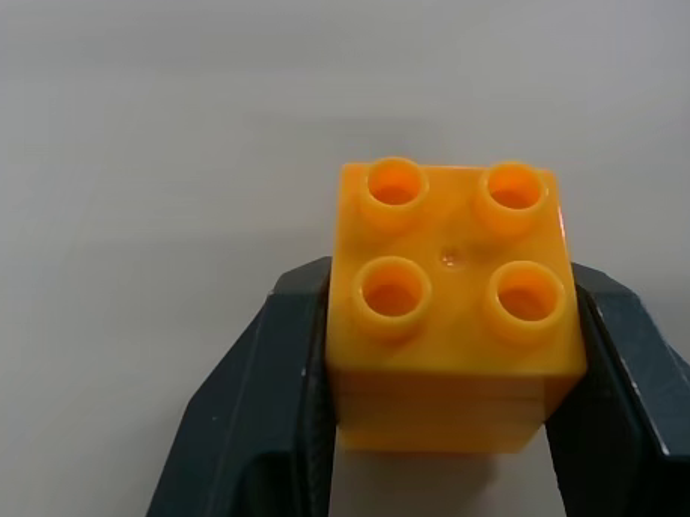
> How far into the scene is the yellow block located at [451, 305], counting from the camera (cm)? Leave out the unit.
7.3
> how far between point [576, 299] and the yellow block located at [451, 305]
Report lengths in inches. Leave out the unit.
0.6
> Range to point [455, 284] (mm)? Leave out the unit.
75
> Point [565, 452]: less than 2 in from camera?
no
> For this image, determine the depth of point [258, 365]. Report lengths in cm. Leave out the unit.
6.7
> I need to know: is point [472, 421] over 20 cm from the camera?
no
